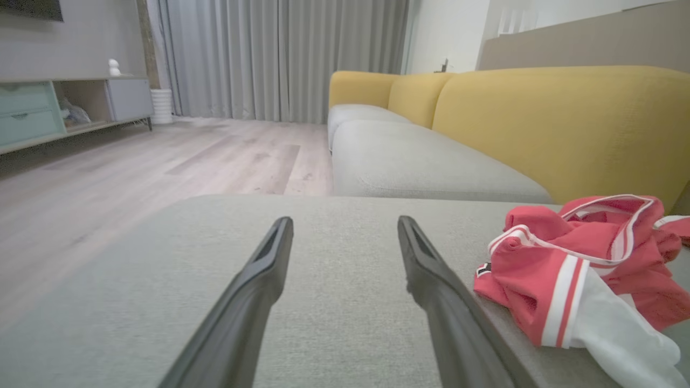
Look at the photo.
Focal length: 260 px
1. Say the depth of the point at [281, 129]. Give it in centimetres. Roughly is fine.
It's about 310 cm away.
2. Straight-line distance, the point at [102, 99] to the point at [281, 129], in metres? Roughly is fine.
Somewhere around 1.62 m.
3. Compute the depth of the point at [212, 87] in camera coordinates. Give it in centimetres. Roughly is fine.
Looks like 342 cm.
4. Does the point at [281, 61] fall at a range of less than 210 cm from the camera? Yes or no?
No.
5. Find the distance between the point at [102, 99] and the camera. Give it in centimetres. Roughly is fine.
Estimated at 198 cm.
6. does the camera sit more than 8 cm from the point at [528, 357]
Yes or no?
Yes.
